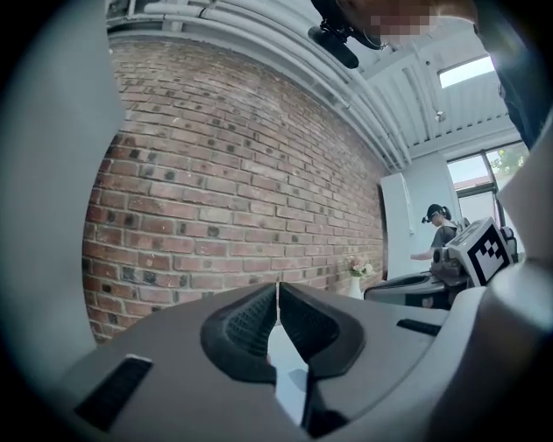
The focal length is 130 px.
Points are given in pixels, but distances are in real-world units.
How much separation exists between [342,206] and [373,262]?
2.604 feet

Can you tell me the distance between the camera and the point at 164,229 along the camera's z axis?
37.3 cm

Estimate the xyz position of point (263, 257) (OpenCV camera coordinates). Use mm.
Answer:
(-56, 157, 551)

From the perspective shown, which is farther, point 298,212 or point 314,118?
point 314,118

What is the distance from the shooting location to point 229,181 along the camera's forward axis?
1.677ft

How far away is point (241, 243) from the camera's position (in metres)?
0.509

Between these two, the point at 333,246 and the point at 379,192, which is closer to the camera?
the point at 333,246

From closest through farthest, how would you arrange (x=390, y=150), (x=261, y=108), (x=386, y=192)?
(x=261, y=108) < (x=386, y=192) < (x=390, y=150)

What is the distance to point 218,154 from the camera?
496 millimetres

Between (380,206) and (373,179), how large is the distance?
0.352m

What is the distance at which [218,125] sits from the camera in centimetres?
50.3

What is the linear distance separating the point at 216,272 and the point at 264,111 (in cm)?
87.6

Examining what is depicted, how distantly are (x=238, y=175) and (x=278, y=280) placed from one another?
0.495 m

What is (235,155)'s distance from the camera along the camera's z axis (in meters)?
0.535

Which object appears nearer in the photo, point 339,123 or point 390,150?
point 339,123

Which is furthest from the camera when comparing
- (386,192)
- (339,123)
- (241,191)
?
(386,192)

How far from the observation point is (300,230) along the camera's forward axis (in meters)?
0.675

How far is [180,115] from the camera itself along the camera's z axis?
41.1cm

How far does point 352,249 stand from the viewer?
3.088 ft

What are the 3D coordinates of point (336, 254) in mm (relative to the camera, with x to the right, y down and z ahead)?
(392, 221, 817)

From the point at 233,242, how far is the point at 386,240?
1835 millimetres

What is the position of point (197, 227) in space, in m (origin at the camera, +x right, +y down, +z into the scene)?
(-0.280, 0.022, 0.433)

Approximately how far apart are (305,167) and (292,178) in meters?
0.145
